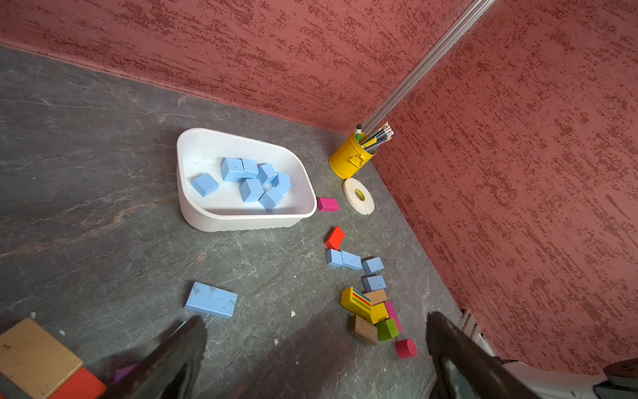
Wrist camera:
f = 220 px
Which object, the white plastic tub or the light blue building block at column 213, row 301, has more distance to the camera?
white plastic tub
Can you estimate how long the light blue building block at column 213, row 301 is (centimetres)? Number only.
5.9
What's the as-the-crow-flies distance from the light blue building block at column 213, row 301 to the brick at column 362, row 329 (centimetres)? Number only.
27.7
